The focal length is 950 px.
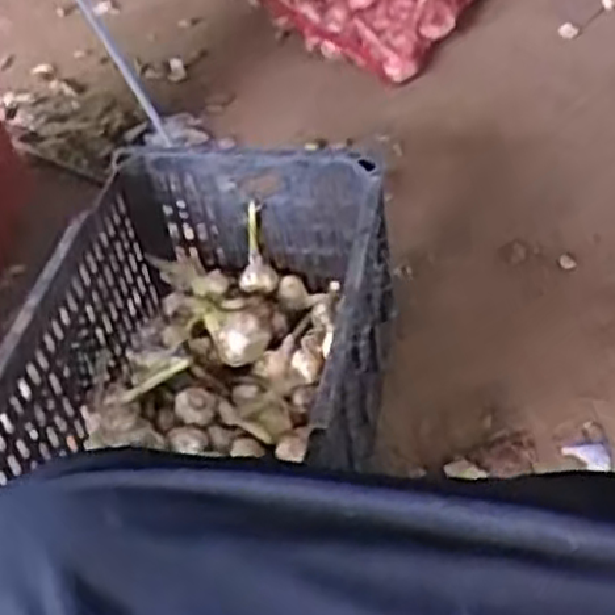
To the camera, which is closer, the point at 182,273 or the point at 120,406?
the point at 120,406

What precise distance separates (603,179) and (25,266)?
0.748 meters

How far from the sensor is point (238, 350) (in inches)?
37.78

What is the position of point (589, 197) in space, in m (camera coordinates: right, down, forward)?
(0.363, -0.141, 1.195)

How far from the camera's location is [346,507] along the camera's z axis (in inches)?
16.03

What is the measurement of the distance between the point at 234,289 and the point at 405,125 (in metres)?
0.439

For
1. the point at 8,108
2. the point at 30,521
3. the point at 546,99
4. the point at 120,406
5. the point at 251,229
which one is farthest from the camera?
the point at 8,108

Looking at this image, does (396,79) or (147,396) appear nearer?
(147,396)

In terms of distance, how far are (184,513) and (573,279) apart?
801mm

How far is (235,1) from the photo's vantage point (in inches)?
66.07

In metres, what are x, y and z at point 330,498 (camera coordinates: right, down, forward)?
(0.010, 0.081, 0.408)

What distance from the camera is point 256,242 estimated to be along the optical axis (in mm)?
1041

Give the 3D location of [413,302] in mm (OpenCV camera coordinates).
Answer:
(122, -5, 1089)

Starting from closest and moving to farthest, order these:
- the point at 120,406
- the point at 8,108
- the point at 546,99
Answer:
the point at 120,406, the point at 546,99, the point at 8,108

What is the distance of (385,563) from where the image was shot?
40.3 centimetres

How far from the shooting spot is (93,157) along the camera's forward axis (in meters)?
1.365

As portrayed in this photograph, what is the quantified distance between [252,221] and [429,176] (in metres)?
0.359

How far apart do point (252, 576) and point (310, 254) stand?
0.668 metres

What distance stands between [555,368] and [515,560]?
623mm

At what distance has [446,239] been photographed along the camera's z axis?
115.4 cm

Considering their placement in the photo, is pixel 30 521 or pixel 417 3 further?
pixel 417 3

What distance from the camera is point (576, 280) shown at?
1.103 metres

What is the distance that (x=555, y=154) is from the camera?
1.269 metres
